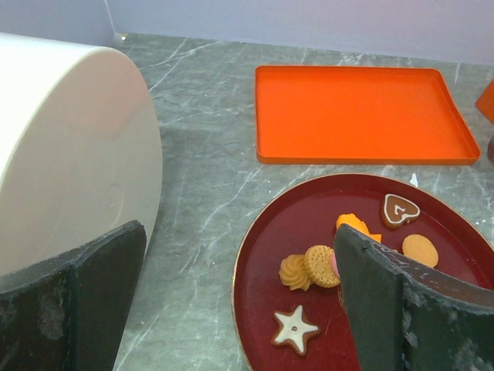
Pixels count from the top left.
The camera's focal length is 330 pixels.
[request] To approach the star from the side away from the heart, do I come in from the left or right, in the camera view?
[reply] Left
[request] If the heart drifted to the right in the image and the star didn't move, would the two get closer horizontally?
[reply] No
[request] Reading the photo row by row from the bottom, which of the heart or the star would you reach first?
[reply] The star
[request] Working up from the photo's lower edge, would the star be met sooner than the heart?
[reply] Yes
